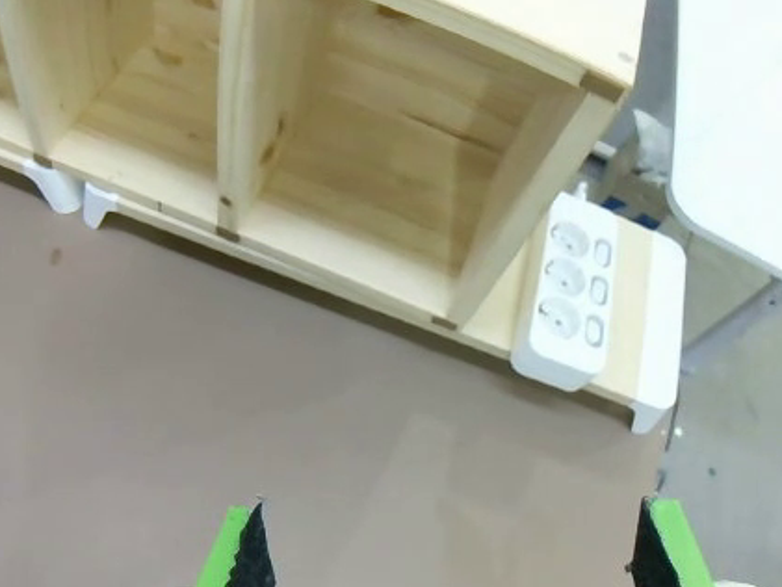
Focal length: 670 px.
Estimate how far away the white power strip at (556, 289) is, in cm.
58.5
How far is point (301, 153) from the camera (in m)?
0.564
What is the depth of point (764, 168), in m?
0.895
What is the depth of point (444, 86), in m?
0.558
